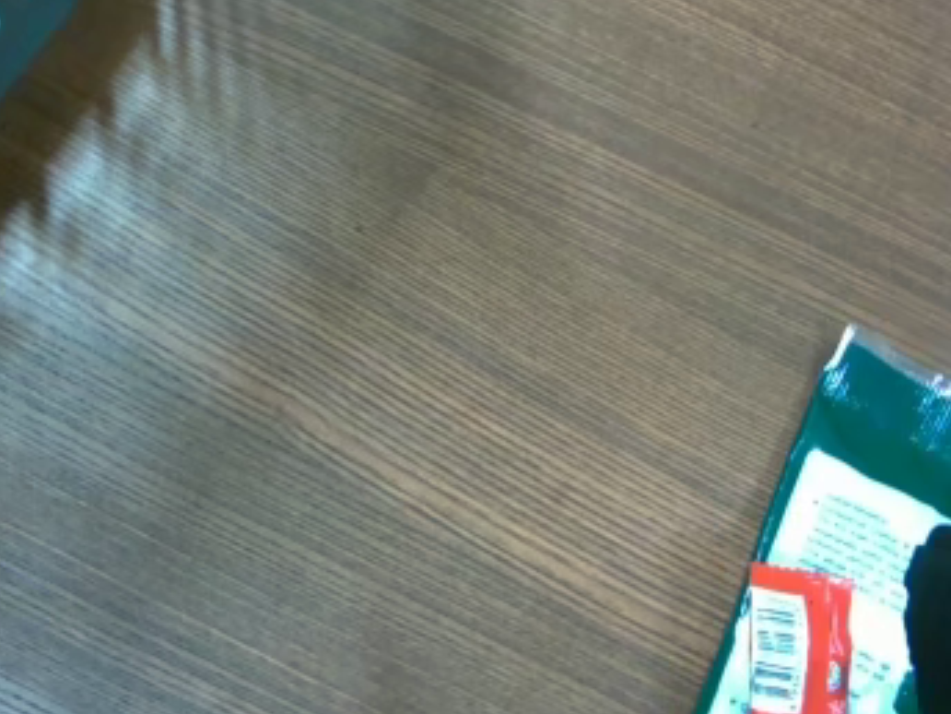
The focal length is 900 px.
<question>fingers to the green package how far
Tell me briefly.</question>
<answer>Around 0.252m, I'd say.</answer>
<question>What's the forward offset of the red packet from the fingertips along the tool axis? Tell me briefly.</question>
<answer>The red packet: 0.124m.</answer>
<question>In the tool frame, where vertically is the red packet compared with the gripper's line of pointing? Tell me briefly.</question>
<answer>Around 0.153m down, I think.</answer>
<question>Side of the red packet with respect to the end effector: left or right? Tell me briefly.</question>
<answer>Looks like right.</answer>
